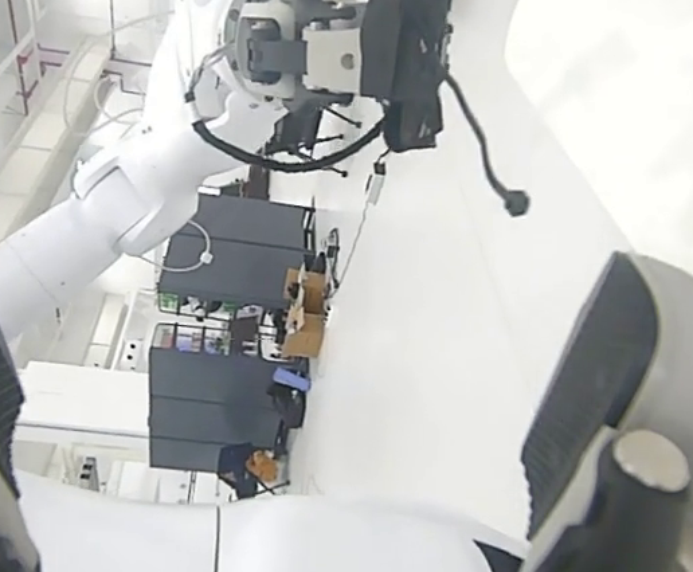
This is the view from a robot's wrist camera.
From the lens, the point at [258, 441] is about 5.70 m away.
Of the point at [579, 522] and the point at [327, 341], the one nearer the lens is the point at [579, 522].
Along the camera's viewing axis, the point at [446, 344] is 2.55 m out.
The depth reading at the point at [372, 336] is 3.65 m.
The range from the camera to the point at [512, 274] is 2.07 m.
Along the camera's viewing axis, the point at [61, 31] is 7.21 m out.
